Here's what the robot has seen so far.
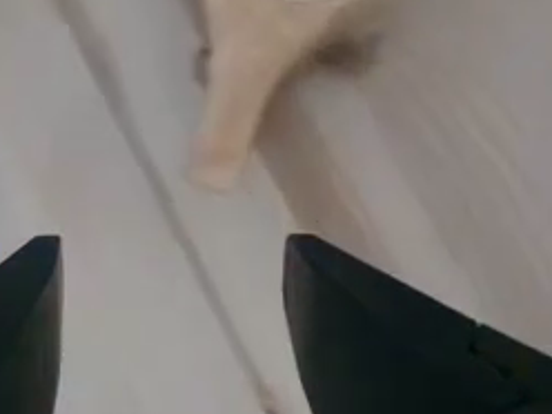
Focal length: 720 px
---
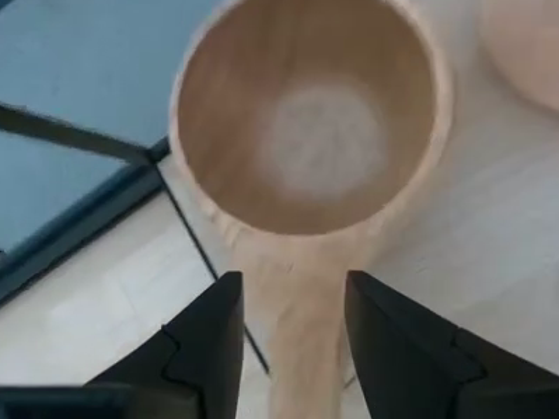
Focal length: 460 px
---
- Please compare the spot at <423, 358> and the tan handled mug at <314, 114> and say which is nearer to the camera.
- the spot at <423, 358>
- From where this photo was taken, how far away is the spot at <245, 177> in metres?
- ~0.169 meters
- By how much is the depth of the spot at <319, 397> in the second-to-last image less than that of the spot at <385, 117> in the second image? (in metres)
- 0.068 meters
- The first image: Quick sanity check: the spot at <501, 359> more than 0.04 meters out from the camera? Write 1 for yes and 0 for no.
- 1
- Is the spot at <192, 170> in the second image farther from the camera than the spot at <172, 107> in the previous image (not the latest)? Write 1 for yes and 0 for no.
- 0
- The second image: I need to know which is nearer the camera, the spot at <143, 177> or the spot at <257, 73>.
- the spot at <257, 73>
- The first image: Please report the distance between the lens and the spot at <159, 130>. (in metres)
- ~0.301 meters
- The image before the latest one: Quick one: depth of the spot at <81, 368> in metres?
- ~0.303 meters
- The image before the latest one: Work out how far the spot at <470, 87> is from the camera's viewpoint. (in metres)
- ~0.305 meters
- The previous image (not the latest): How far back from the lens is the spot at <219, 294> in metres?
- ~0.304 meters
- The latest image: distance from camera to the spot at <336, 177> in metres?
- ~0.175 meters
